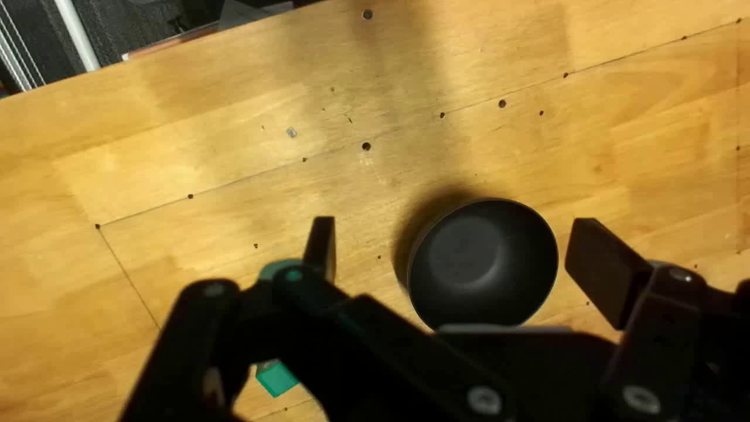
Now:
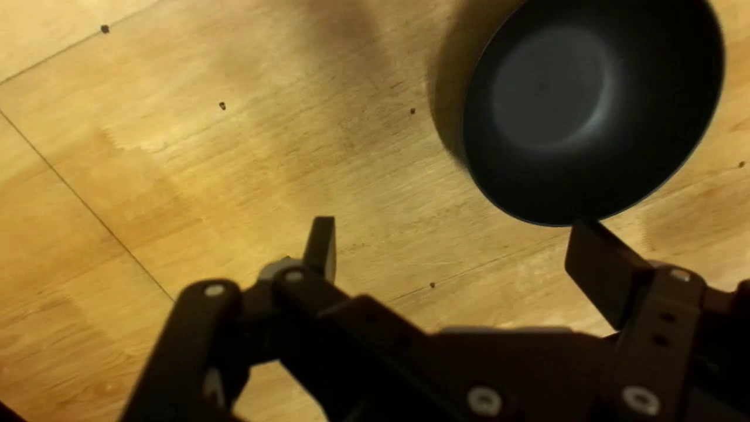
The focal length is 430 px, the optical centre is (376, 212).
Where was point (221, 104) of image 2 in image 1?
[255, 245]
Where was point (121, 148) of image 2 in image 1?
[180, 268]
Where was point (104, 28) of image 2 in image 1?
[190, 196]
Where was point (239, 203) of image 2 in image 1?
hidden
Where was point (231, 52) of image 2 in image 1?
[268, 214]
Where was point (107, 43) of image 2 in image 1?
[189, 204]
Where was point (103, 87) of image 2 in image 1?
[179, 228]
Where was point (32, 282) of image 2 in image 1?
[85, 358]
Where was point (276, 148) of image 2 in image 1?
hidden
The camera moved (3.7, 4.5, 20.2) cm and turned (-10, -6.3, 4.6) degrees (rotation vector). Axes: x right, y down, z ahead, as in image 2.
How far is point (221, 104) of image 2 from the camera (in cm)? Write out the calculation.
Match in image 1: (255, 245)
Lens distortion: small
Corrected for the turn = (255, 245) rotated by (10, 6.3, -4.6) degrees = (305, 177)
Parallax in x = 305 - 221 = 84 px
Pixels from centre = 305 - 376 = -71 px
Depth = (focal length * move right - pixels from centre * move ahead) / parallax = (430 * 3.7 - (-71) * 20.2) / 84 = (1591 - (-1434.2)) / 84 = 3025.2 / 84 = 36.0 cm
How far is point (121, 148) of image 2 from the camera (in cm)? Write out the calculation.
Match in image 1: (180, 268)
Lens distortion: small
Corrected for the turn = (180, 268) rotated by (10, 6.3, -4.6) degrees = (238, 205)
Parallax in x = 238 - 121 = 117 px
Pixels from centre = 238 - 376 = -138 px
Depth = (focal length * move right - pixels from centre * move ahead) / parallax = (430 * 3.7 - (-138) * 20.2) / 117 = (1591 - (-2787.6)) / 117 = 4378.6 / 117 = 37.4 cm
